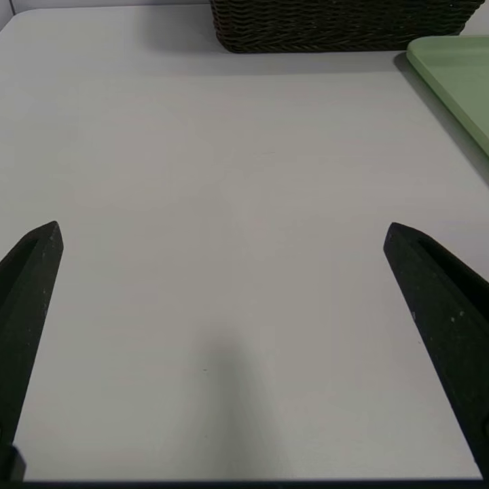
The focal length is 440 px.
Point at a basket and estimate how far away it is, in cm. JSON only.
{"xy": [261, 26], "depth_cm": 40.9}
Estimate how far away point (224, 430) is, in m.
0.17
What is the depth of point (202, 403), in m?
0.18
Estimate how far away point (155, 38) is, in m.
0.47
